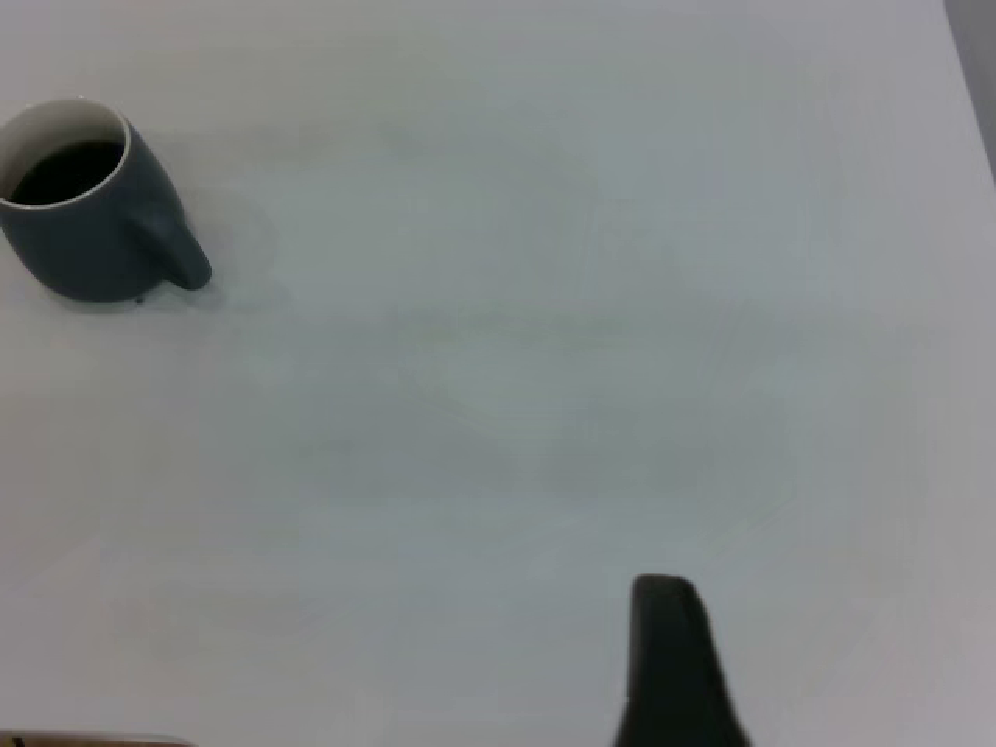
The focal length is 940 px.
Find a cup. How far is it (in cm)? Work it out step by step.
Pixel: (86, 226)
Edge pixels: (40, 105), (130, 300)
Apparent size = √((130 - 40)² + (300 - 105)²) = 215 px
Physical size ≈ 11.3 cm
Depth = focal length × physical size / apparent size = 940 × 11.3 / 215 = 49.4 cm
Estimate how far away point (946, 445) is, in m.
0.504
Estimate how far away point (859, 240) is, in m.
0.565
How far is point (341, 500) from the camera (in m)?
0.485
